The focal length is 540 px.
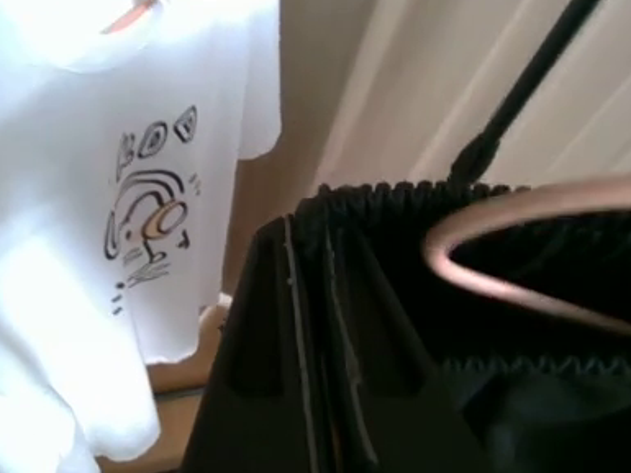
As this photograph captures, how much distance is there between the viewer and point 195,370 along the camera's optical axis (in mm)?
1182

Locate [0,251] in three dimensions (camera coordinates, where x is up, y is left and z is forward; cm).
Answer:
(-0.9, 18.9, 30.6)

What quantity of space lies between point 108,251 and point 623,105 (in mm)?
1015

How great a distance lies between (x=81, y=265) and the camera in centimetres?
38.6

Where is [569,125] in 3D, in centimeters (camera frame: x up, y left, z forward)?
(20.9, -47.3, 106.8)

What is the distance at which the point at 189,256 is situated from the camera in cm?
62.9

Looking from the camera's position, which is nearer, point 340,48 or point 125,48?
point 125,48

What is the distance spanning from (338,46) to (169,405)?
2.636ft

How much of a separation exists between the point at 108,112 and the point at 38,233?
96 mm

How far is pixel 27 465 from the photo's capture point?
376 mm

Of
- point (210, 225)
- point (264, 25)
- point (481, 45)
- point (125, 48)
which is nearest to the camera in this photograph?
point (125, 48)

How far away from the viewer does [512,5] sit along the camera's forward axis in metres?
0.773

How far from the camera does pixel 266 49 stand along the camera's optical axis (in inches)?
21.72

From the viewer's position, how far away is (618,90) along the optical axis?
1020mm

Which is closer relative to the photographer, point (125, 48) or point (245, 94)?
point (125, 48)

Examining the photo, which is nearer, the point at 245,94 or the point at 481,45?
the point at 245,94

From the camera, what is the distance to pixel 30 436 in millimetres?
369

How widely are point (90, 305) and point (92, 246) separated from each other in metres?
0.062

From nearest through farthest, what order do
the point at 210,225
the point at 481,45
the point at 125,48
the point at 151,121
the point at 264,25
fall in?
the point at 125,48
the point at 151,121
the point at 264,25
the point at 210,225
the point at 481,45

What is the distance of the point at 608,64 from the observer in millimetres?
948

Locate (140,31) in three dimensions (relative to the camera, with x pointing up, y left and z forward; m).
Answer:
(0.133, 0.114, 0.343)

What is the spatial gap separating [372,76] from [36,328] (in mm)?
682

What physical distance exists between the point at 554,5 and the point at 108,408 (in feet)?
2.647
